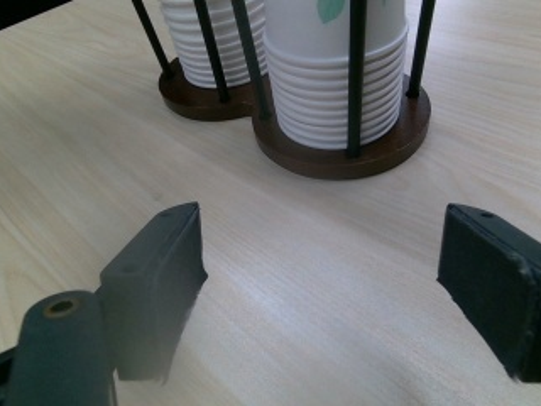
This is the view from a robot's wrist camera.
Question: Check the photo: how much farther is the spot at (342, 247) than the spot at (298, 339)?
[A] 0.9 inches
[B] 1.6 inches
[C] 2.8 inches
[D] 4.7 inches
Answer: A

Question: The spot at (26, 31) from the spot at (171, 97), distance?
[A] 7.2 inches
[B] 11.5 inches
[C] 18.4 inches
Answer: B

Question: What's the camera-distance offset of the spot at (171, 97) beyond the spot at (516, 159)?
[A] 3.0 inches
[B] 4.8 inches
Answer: A

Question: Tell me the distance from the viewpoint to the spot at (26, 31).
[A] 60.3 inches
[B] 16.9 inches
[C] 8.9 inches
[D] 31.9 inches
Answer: B

